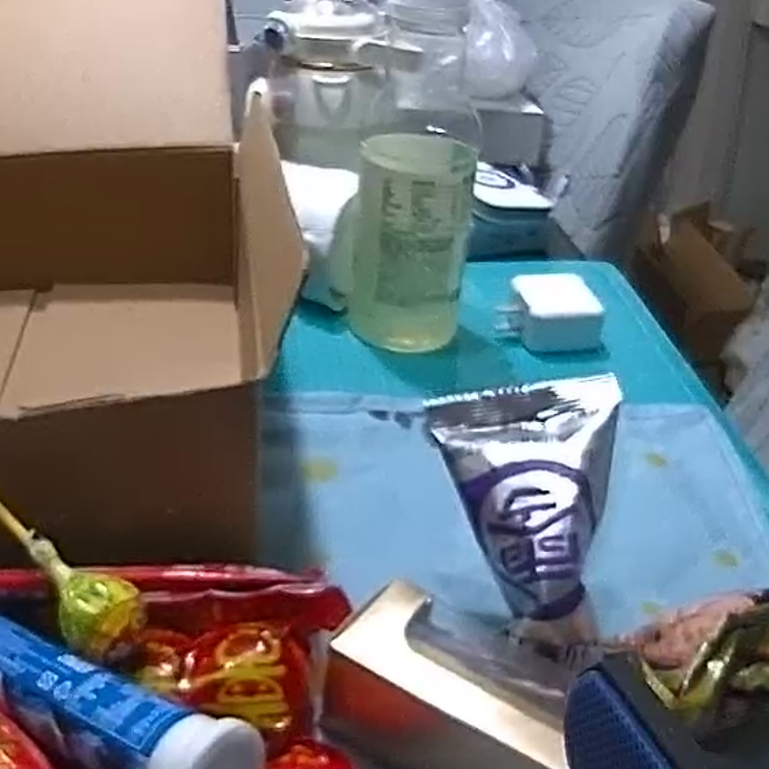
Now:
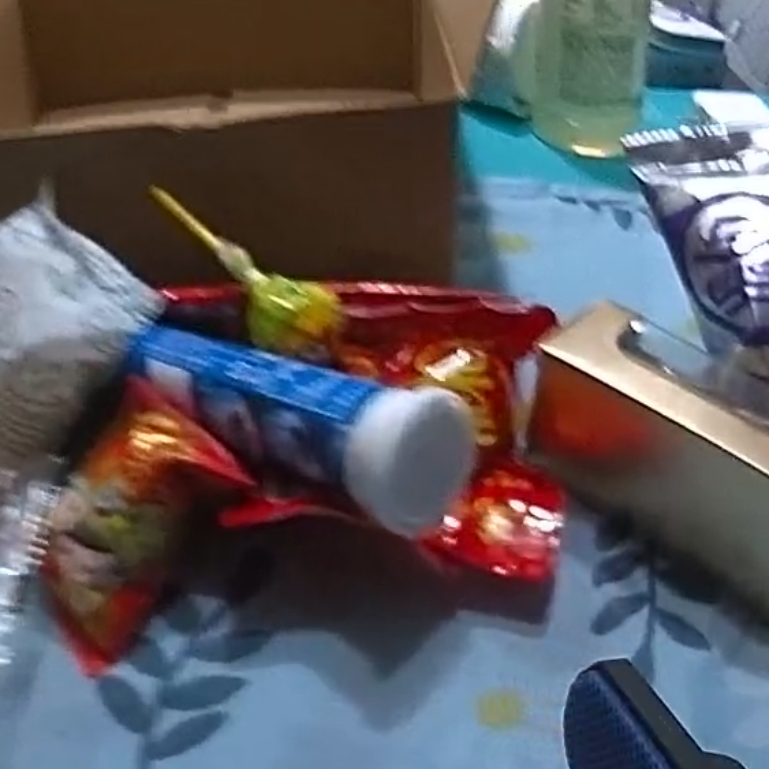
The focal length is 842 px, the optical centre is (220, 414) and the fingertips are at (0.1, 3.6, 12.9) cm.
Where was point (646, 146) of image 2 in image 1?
[447, 407]
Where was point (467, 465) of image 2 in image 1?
out of view
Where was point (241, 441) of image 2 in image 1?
[52, 746]
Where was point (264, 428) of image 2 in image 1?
[71, 743]
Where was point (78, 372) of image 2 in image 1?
out of view
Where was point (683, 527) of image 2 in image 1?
out of view
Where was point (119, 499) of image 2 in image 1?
out of view
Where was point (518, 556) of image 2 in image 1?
out of view
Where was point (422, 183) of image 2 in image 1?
[224, 459]
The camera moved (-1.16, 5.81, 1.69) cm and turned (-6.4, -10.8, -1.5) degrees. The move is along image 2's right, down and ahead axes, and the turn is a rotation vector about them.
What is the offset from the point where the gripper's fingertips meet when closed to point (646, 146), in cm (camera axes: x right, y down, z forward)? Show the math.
In image 1: (447, 407)
Lens distortion: too large to triangulate
Depth ≈ 24.0 cm
Right of the camera ≈ 14.0 cm
Down from the camera ≈ -8.8 cm
Offset = (right, down, depth) − fingertips = (14.0, -8.8, 24.0) − (0.1, 3.6, 12.9) = (13.9, -12.4, 11.1) cm
If I closed now, would that point be between the fingertips? no
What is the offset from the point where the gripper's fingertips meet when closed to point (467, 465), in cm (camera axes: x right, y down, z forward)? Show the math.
In image 1: out of view, so can't triangulate
Depth ≈ 18.8 cm
Right of the camera ≈ 5.7 cm
Down from the camera ≈ 1.2 cm
Offset = (right, down, depth) − fingertips = (5.7, 1.2, 18.8) − (0.1, 3.6, 12.9) = (5.6, -2.4, 5.9) cm
If I closed now, would that point be between the fingertips? no
